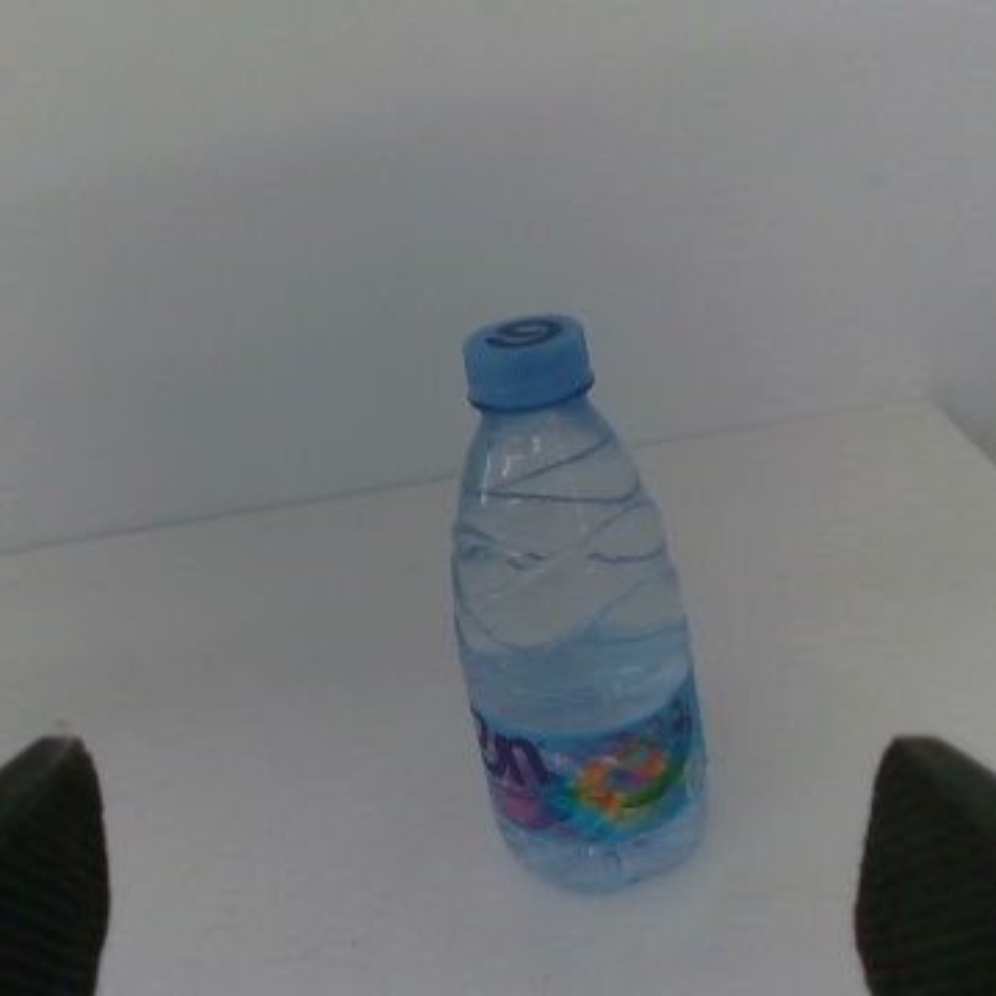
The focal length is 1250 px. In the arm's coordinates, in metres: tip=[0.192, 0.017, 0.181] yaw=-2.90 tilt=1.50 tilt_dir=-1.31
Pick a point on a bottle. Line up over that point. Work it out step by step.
Bottle: at (568, 596)
Where the gripper would land: below the image
Error right in the image ≈ 0.018 m
Error up in the image ≈ 0.195 m
Image right, in the arm's axes = (cos(yaw), sin(yaw)) = (cos(-2.90), sin(-2.90)) = (-0.971, -0.239)
Image up, in the arm's axes = (-sin(yaw), cos(yaw)) = (0.239, -0.971)
Move = error right * image right + error up * image up = 0.018 * (-0.971, -0.239) + 0.195 * (0.239, -0.971) = (0.029, -0.194) m
Target = tip + move = (0.192, 0.017) + (0.029, -0.194) = (0.221, -0.177) m
Distance to move = sqrt(0.029^2 + (-0.194)^2) = 0.196 m
Already lined up (within 0.02 m)? 0.196 >= 0.02, so no
